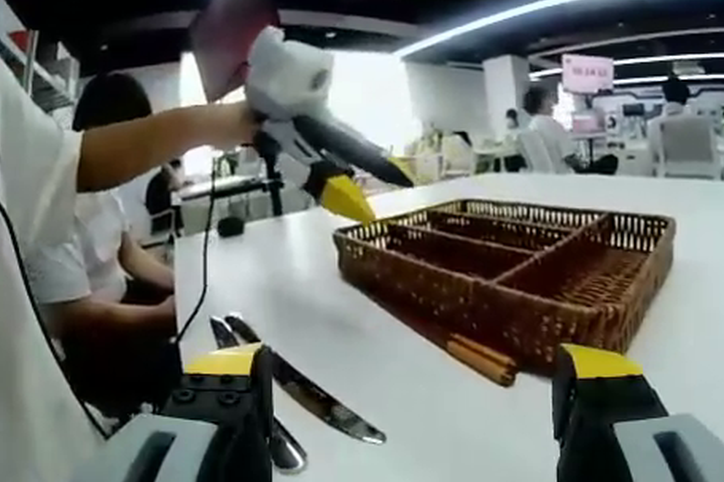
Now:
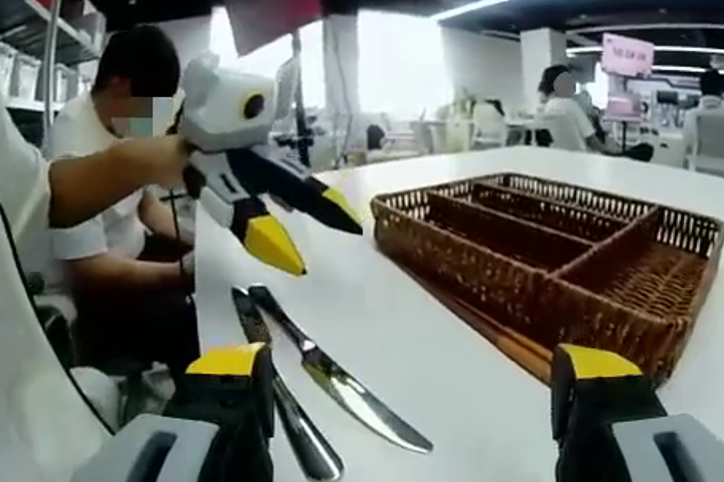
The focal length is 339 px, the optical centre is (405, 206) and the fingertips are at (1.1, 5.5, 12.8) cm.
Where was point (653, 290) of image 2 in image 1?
[603, 290]
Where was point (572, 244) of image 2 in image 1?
[518, 255]
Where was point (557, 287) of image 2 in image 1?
[495, 292]
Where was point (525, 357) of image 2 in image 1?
[475, 359]
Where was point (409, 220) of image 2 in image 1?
[367, 247]
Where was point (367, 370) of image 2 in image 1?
[328, 376]
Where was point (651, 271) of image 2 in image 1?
[602, 273]
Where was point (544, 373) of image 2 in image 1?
[496, 373]
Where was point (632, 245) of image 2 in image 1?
[581, 252]
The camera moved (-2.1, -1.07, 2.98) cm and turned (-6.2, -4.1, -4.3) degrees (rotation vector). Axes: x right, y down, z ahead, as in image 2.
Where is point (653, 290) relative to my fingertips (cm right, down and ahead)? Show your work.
Same point in image 1: (603, 290)
Lens distortion: too large to triangulate
Estimated depth ≈ 23.5 cm
Right of the camera ≈ 22.0 cm
Down from the camera ≈ 7.4 cm
From the fingertips = (right, down, depth) - fingertips = (22.0, 7.4, 23.5) - (1.1, 5.5, 12.8) = (20.9, 1.9, 10.7) cm
Is that point where the fingertips would close? no
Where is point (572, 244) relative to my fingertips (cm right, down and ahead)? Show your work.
Same point in image 1: (518, 255)
Lens distortion: too large to triangulate
Estimated depth ≈ 26.4 cm
Right of the camera ≈ 14.2 cm
Down from the camera ≈ 3.2 cm
From the fingertips = (right, down, depth) - fingertips = (14.2, 3.2, 26.4) - (1.1, 5.5, 12.8) = (13.1, -2.3, 13.6) cm
Is that point where the fingertips would close? no
